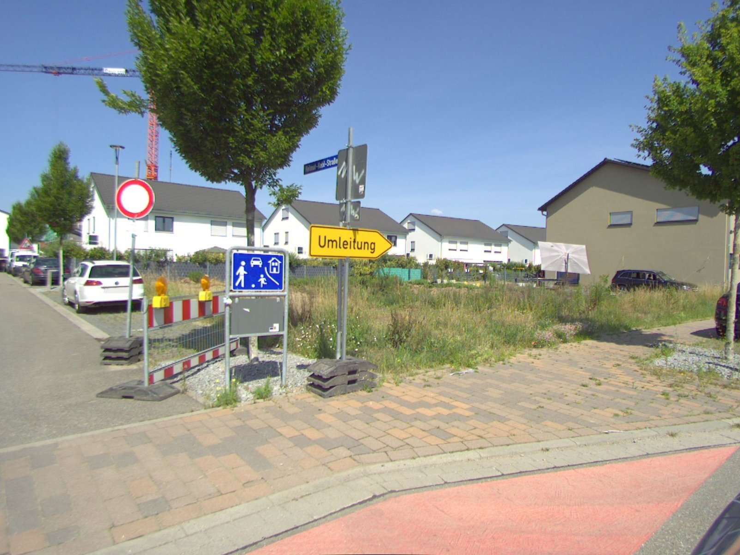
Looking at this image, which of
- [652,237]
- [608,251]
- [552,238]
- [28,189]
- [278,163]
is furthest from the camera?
[552,238]

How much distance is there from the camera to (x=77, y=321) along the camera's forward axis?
1150 centimetres

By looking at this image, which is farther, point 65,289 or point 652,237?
point 652,237

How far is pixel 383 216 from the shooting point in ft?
197

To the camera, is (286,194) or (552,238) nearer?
(286,194)

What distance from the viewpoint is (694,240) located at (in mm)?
26579

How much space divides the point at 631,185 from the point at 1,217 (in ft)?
210

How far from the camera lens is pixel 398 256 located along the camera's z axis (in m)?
48.0

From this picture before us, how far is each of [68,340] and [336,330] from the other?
5.27 m

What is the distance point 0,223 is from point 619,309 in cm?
6423

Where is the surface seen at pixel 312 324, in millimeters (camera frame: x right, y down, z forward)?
(-1011, 806, 8227)

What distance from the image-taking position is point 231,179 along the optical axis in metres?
6.32

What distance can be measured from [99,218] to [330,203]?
26.3 meters

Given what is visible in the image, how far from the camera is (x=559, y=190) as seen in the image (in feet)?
109

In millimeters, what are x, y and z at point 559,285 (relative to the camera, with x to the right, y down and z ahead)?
(12164, 469, 29148)

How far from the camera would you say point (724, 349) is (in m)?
7.86

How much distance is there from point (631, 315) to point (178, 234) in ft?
125

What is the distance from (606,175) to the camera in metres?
30.9

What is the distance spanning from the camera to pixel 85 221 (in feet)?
149

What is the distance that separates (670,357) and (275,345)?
685 centimetres

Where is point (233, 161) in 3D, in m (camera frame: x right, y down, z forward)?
(-1.74, -1.43, 5.89)

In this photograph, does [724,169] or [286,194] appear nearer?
[286,194]

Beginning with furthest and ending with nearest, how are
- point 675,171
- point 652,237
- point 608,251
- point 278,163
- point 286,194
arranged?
point 608,251, point 652,237, point 675,171, point 278,163, point 286,194
